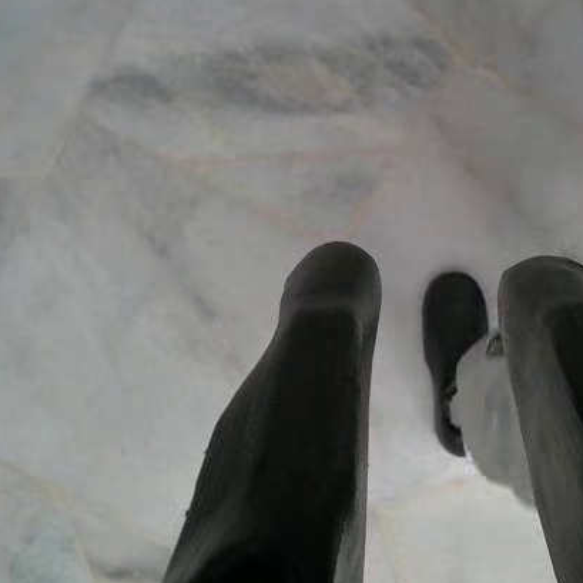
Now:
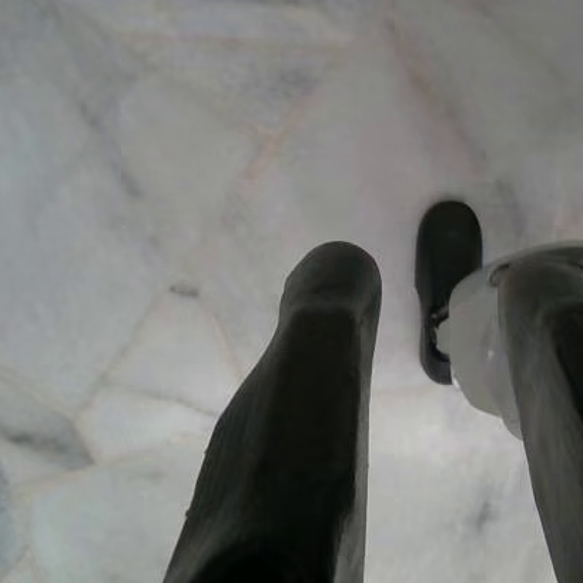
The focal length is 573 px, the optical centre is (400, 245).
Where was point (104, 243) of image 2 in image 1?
[184, 366]
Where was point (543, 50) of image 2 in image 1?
out of view
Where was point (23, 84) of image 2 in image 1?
[90, 222]
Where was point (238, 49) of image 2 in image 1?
[295, 161]
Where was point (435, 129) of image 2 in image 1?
[495, 212]
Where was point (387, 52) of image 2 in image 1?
[439, 145]
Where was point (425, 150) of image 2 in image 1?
[488, 233]
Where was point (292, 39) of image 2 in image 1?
[346, 145]
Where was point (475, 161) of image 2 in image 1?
[538, 238]
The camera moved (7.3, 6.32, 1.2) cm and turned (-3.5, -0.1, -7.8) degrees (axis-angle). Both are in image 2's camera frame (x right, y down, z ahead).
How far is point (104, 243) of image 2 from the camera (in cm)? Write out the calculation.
Same point in image 1: (184, 366)
Lens distortion: small
Corrected for the turn = (184, 366) rotated by (3.5, 0.1, 7.8) degrees = (175, 300)
Shift in x = 175 - 104 = 71 px
Pixels from centre = 175 - 400 = -225 px
Depth = (focal length * move right - pixels from centre * move ahead) / shift = (573 * 7.3 - (-225) * 1.2) / 71 = (4182.9 - (-270)) / 71 = 4452.9 / 71 = 62.7 cm
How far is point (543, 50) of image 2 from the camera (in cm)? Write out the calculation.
Same point in image 1: out of view, so can't triangulate
Depth by eye: about 59.5 cm
